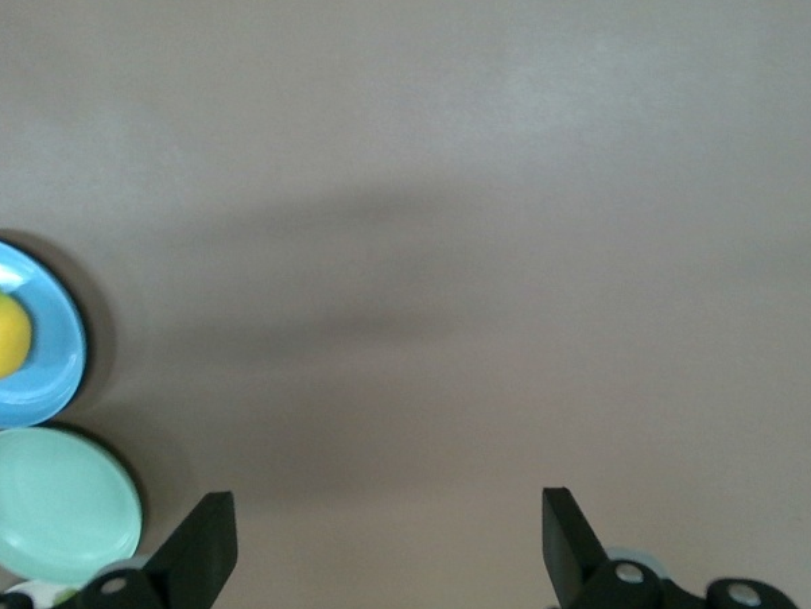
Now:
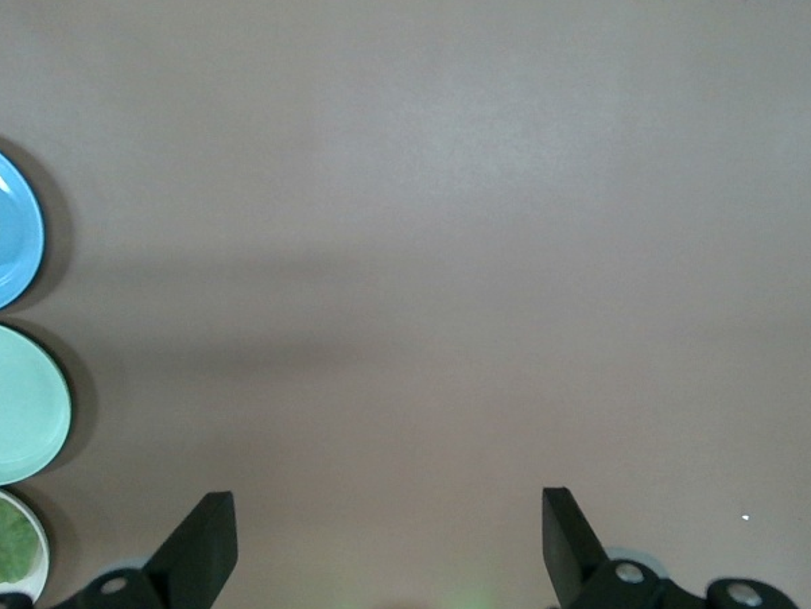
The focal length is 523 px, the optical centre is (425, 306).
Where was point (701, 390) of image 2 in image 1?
out of view
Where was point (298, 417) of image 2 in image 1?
[377, 501]
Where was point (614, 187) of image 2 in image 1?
[752, 198]
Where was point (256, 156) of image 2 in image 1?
[291, 219]
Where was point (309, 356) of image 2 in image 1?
[380, 436]
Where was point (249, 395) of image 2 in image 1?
[321, 481]
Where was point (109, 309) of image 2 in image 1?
[162, 402]
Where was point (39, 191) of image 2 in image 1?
[73, 287]
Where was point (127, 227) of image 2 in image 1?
[165, 314]
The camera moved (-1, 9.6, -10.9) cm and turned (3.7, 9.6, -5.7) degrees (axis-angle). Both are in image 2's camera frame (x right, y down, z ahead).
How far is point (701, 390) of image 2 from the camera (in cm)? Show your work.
Match in image 1: out of view, so can't triangulate
Depth ≈ 65.3 cm
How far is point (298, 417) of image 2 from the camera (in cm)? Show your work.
Match in image 1: (377, 501)
Lens distortion: small
Without the rotation = (377, 501) rotated by (-3.7, -9.6, 5.7) degrees = (262, 537)
Shift in y = 537 - 417 = 120 px
Pixels from centre = 537 - 306 = 231 px
Depth = (focal length · move down - pixels from centre · move ahead) / shift = (523 · 9.6 - 231 · (-10.9)) / 120 = (5020.8 - (-2517.9)) / 120 = 7538.7 / 120 = 62.8 cm
